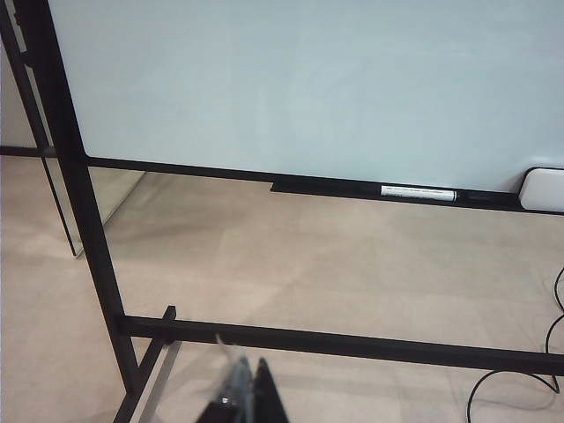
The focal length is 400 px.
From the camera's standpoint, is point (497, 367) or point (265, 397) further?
point (497, 367)

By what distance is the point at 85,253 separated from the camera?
0.73 meters

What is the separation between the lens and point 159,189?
195.9cm

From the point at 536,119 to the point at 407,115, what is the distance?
0.547 feet

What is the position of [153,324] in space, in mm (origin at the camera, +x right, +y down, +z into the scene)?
(-281, 232, 830)

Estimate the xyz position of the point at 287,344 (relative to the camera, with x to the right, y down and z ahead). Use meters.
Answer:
(-0.004, 0.266, 0.808)

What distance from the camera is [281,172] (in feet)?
2.00

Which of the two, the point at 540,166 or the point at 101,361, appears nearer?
the point at 540,166

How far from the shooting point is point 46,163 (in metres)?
1.34

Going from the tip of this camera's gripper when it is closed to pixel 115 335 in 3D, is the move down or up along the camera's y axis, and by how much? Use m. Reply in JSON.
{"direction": "down", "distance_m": 0.219}

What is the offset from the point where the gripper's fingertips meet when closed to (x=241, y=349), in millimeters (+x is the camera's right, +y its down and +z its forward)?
(-131, 365, 1085)

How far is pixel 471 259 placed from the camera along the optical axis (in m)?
1.56

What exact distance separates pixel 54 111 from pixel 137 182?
1.49m

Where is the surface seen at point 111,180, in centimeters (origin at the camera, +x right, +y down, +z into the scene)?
(-88.4, -16.1, 199.3)

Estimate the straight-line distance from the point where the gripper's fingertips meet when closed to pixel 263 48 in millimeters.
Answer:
492

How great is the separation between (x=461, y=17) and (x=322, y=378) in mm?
942

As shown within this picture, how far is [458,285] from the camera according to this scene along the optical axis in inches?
56.39

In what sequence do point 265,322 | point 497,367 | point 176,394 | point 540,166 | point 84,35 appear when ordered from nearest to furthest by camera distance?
point 84,35 → point 540,166 → point 497,367 → point 176,394 → point 265,322

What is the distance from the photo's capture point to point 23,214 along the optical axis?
1.75 m

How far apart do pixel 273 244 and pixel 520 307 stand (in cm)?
89.8

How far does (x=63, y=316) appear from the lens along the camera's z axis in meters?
1.27

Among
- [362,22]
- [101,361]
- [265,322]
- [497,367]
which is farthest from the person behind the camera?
[265,322]

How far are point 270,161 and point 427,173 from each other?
0.23m

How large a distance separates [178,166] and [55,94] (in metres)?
0.19

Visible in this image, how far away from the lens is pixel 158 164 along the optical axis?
0.62m

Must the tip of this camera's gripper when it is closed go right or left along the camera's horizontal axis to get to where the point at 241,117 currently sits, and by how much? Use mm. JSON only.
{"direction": "left", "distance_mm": 60}
